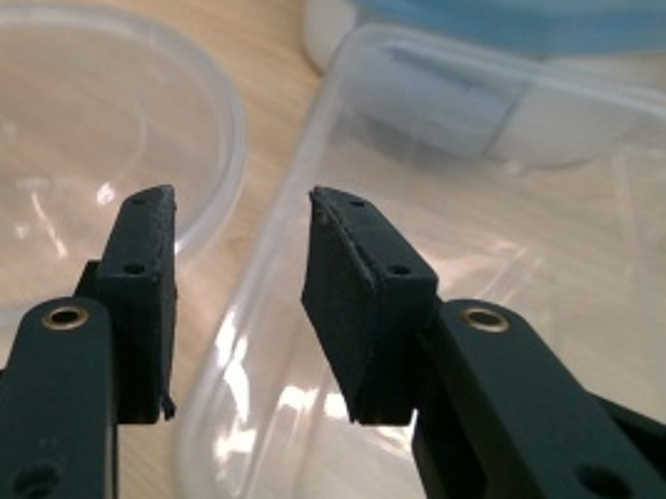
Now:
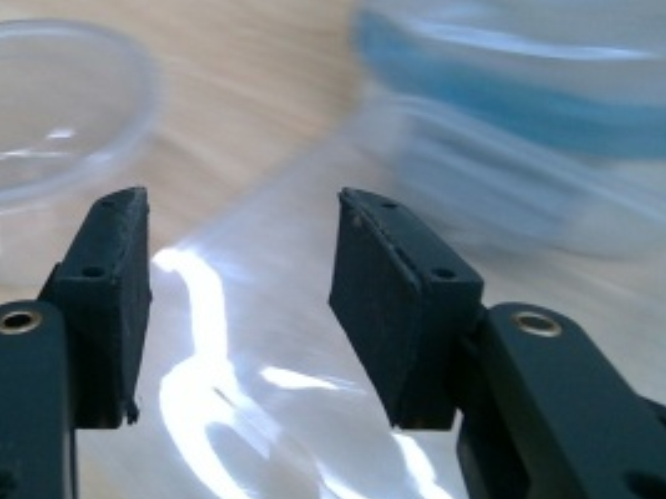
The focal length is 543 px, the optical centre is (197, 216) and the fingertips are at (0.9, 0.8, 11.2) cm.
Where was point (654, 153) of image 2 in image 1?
[593, 47]
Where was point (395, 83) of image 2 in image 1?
out of view
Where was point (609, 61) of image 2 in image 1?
out of view
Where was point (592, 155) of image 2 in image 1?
[533, 53]
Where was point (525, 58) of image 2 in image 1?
out of view
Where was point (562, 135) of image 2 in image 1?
[505, 32]
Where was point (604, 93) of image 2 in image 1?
out of view
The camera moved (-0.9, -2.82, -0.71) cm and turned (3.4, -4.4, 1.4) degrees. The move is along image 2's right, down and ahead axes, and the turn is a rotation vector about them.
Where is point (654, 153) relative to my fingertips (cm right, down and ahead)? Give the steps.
Same point in image 1: (593, 47)
Lens distortion: small
Without the rotation = (593, 47) rotated by (-3.4, 4.4, -1.4) degrees = (649, 62)
Disparity in y = 62 − 153 = -91 px
Pixels from centre = 62 − 216 = -154 px
Depth = (focal length × move down − pixels from centre × move ahead) ÷ disparity = (543 × (-2.82) − (-154) × (-0.71)) ÷ (-91) = (-1531.26 − 109.34) ÷ (-91) = -1640.6 ÷ (-91) = 18.0 cm
Right of the camera ≈ 15.3 cm
Down from the camera ≈ -2.1 cm
Offset = (right, down, depth) − fingertips = (15.3, -2.1, 18.0) − (0.9, 0.8, 11.2) = (14.4, -2.9, 6.8) cm
Is that point where the fingertips would close? no
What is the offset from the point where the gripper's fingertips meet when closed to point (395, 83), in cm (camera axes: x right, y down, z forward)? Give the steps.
Same point in image 1: out of view, so can't triangulate
Estimated depth ≈ 23.4 cm
Right of the camera = (x − centre x) × depth ÷ focal length = (395 − 197) × 23.4 ÷ 543 = 8.5 cm
Down from the camera = (y − centre y) × depth ÷ focal length = (83 − 216) × 23.4 ÷ 543 = -5.7 cm
Offset = (right, down, depth) − fingertips = (8.5, -5.7, 23.4) − (0.9, 0.8, 11.2) = (7.6, -6.5, 12.2) cm
Is that point where the fingertips would close? no
